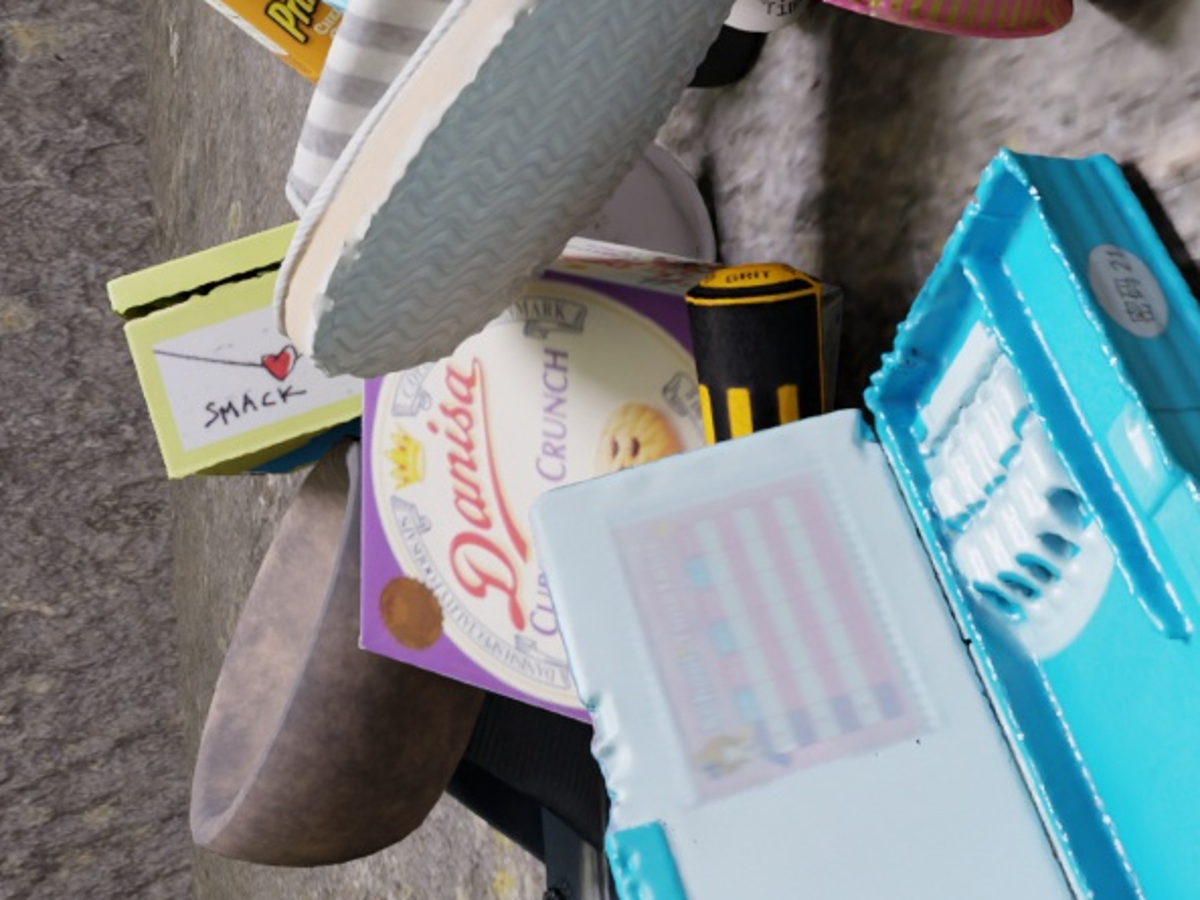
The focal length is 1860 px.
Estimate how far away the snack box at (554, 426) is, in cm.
57.1
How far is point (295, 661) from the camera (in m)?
0.67
